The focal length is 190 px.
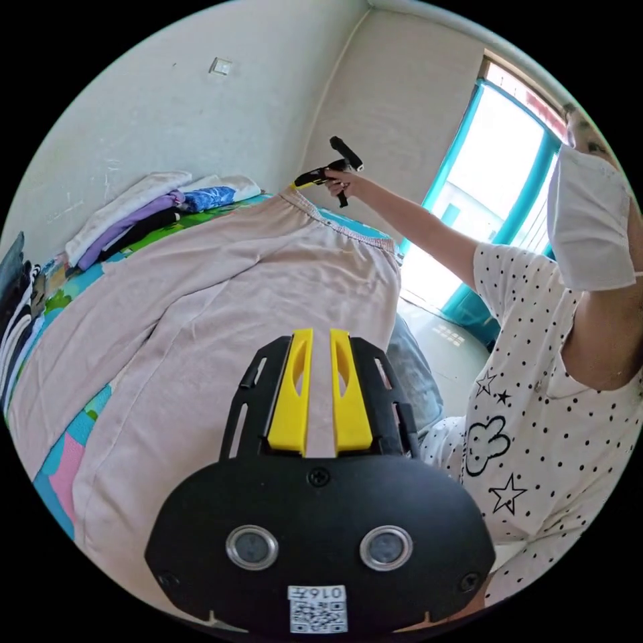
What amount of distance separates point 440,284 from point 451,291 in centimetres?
13.5

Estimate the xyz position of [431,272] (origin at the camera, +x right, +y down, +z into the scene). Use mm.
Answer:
(1106, -573, 1721)

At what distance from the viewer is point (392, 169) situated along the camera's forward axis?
1231mm

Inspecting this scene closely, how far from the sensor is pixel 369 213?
5.061ft

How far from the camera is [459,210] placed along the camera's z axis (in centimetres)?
124.4

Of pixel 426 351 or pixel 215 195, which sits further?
pixel 426 351

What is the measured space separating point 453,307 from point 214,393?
2.13m

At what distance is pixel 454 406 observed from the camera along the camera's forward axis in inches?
41.83

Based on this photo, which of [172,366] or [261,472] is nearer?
[261,472]

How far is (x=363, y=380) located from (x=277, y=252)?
16.67 inches

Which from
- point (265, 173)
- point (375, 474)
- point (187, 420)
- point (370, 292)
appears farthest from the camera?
point (265, 173)

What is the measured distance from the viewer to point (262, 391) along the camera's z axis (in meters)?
0.08

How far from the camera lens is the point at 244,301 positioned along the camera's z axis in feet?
1.07

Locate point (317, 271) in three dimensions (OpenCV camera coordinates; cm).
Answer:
(-1.6, -13.1, 42.4)

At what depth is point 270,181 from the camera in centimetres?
127.6

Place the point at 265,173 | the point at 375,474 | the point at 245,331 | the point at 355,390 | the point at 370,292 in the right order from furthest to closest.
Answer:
the point at 265,173, the point at 370,292, the point at 245,331, the point at 355,390, the point at 375,474

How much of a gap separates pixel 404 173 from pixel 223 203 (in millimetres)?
1491

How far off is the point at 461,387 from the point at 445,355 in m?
0.31

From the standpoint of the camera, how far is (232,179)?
2.471ft

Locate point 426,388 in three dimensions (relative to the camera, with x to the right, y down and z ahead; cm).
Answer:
(28.3, 16.3, 46.3)

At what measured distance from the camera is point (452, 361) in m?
1.36

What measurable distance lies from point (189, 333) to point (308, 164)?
1995mm

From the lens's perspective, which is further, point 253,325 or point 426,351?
point 426,351
